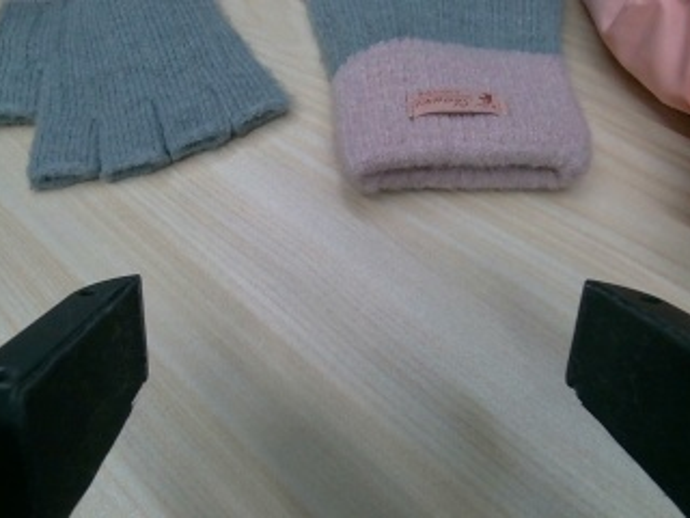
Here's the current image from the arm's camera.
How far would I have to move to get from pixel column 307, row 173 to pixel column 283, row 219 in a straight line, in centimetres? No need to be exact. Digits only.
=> 2
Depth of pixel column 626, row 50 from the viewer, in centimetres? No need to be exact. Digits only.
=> 17
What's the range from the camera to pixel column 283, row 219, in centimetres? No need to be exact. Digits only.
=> 15
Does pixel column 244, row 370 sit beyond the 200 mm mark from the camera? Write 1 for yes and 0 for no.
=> 0
